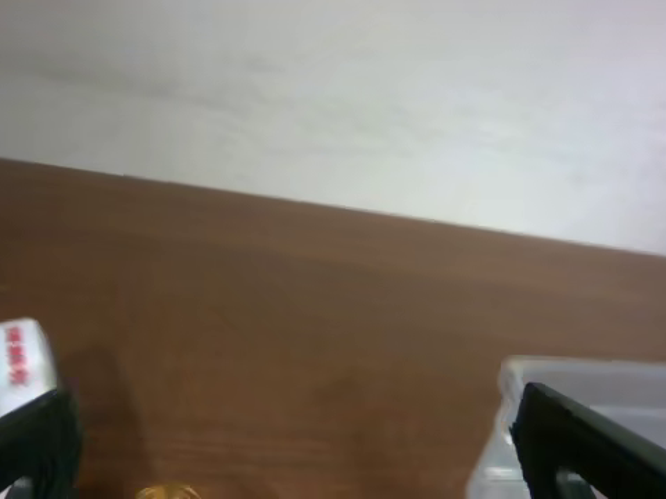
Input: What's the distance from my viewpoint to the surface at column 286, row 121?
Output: 589 mm
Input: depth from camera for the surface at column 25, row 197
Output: 497 mm
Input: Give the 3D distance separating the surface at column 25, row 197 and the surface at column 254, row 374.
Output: 371 mm
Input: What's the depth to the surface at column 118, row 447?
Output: 262 mm
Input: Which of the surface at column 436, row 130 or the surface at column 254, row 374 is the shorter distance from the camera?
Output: The surface at column 254, row 374
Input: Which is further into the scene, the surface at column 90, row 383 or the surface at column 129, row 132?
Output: The surface at column 129, row 132
